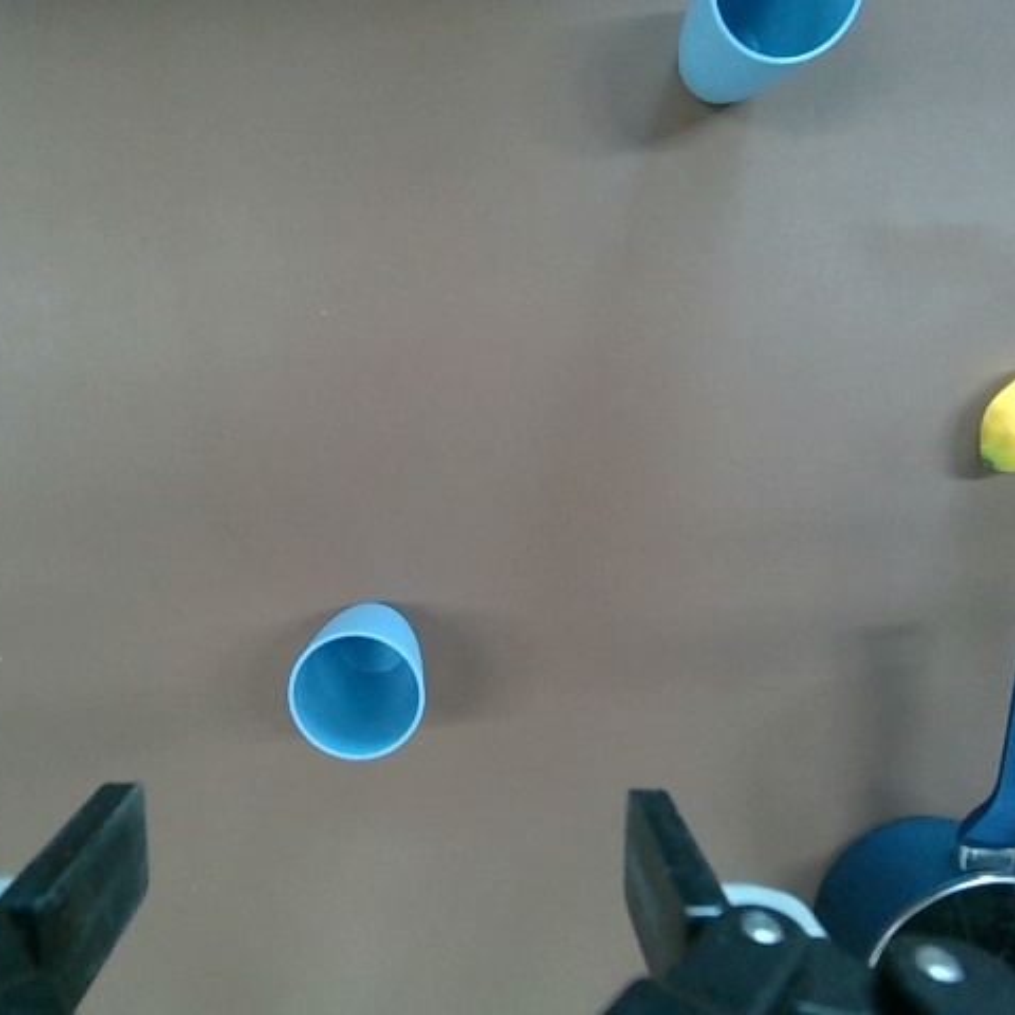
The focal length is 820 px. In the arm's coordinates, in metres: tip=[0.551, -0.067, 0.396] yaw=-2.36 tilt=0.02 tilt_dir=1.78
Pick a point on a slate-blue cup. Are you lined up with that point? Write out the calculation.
Slate-blue cup: pixel (358, 681)
Where the gripper would land: (433, 519)
Offset right in the image ≈ -0.052 m
Offset up in the image ≈ -0.108 m
Image right, in the arm's axes = (cos(yaw), sin(yaw)) = (cos(-2.36), sin(-2.36)) = (-0.710, -0.704)
Image up, in the arm's axes = (-sin(yaw), cos(yaw)) = (0.704, -0.710)
Move = offset right · image right + offset up · image up = -0.052 · (-0.710, -0.704) + (-0.108) · (0.704, -0.710) = (-0.039, 0.113) m
Target = tip + move = (0.551, -0.067) + (-0.039, 0.113) = (0.512, 0.046) m
Distance to move = √((-0.039)² + 0.113²) = 0.120 m
Lined up (within 0.02 m)? 0.120 ≥ 0.02, so no
